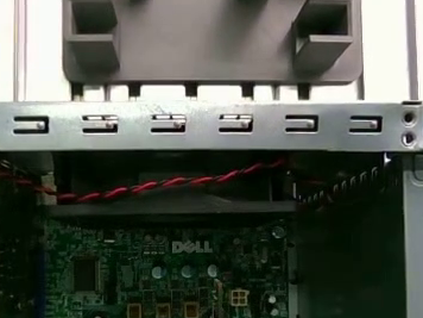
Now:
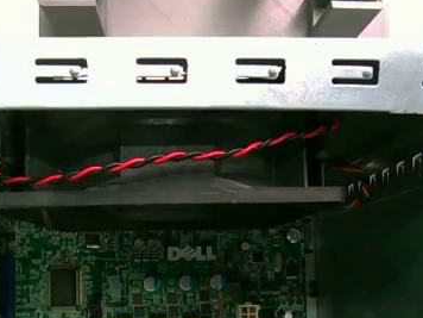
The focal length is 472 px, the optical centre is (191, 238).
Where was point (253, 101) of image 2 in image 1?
[230, 145]
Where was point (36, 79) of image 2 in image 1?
[83, 129]
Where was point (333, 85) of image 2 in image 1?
[286, 132]
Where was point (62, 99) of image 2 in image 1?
[100, 143]
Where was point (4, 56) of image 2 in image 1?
[61, 114]
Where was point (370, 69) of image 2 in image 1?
[312, 121]
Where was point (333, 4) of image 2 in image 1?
[311, 38]
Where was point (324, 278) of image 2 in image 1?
[303, 268]
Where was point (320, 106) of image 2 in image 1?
[276, 147]
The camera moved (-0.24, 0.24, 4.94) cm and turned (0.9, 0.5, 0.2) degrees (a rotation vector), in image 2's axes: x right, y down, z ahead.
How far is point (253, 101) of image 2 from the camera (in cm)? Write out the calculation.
Same point in image 1: (230, 145)
Lens distortion: small
With the camera's turn undone = (230, 145) rotated by (-0.9, -0.5, -0.2) degrees = (225, 153)
Shift in y = 153 - 101 = 52 px
Pixels from centre = 153 - 238 = -85 px
Depth = (focal length * move down - pixels from centre * move ahead) / shift = (472 * 0.24 - (-85) * 4.94) / 52 = (113.28 - (-419.9)) / 52 = 533.18 / 52 = 10.3 cm
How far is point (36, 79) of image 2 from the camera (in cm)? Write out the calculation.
Same point in image 1: (83, 129)
Lens distortion: small
With the camera's turn undone = (83, 129) rotated by (-0.9, -0.5, -0.2) degrees = (79, 137)
Shift in y = 137 - 79 = 58 px
Pixels from centre = 137 - 238 = -101 px
Depth = (focal length * move down - pixels from centre * move ahead) / shift = (472 * 0.24 - (-101) * 4.94) / 58 = (113.28 - (-498.94)) / 58 = 612.22 / 58 = 10.6 cm
